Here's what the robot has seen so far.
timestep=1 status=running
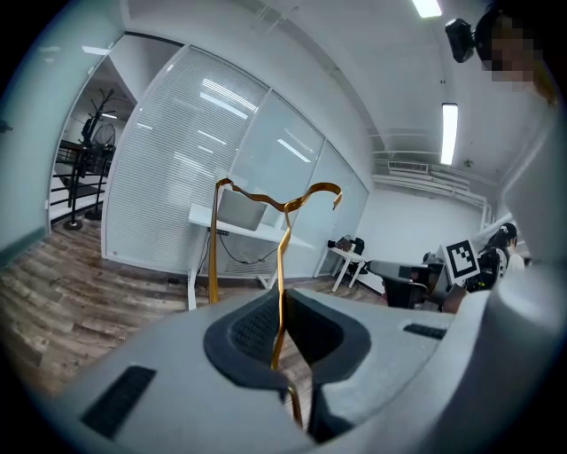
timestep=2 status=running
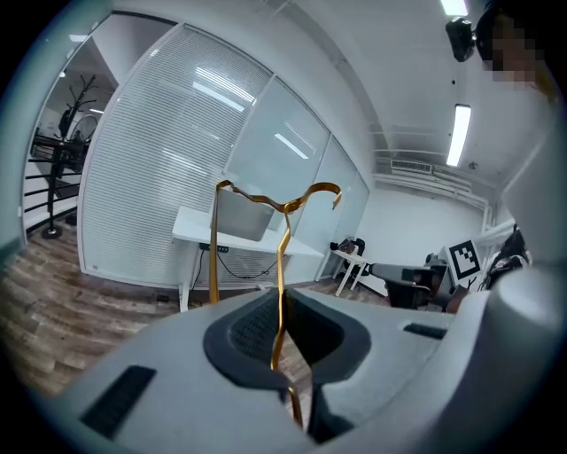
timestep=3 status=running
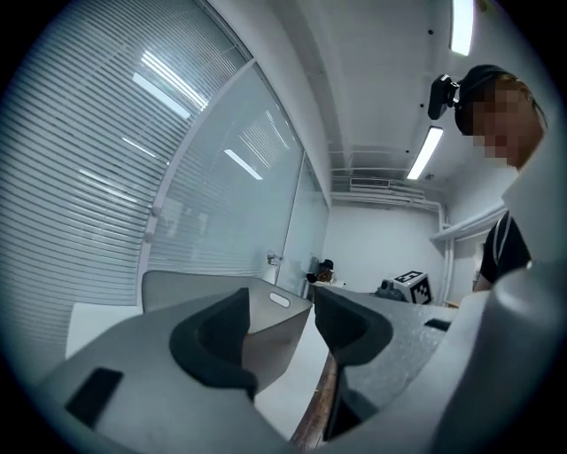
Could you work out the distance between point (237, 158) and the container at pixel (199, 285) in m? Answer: 0.67 meters.
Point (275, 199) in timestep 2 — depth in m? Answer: 1.44 meters.
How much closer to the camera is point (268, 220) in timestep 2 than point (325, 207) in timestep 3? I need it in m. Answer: 2.11 meters.
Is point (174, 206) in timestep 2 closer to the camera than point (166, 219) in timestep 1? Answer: Yes.
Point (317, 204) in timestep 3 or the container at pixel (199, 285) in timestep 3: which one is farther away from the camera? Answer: Point (317, 204) in timestep 3.
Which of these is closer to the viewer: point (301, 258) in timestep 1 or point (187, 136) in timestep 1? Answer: Point (187, 136) in timestep 1.
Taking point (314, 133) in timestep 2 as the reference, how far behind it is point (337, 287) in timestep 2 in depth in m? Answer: 0.96 meters.
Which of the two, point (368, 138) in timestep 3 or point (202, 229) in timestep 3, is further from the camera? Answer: Point (368, 138) in timestep 3.
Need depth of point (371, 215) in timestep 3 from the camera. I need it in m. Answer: 3.19 meters.
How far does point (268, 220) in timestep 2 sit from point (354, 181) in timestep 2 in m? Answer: 2.36 meters.
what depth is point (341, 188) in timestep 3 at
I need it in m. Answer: 3.44 meters.
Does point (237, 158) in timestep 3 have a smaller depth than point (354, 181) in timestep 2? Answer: Yes.
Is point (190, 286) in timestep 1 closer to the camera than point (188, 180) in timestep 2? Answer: No.
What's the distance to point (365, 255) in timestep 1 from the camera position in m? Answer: 3.07 meters.
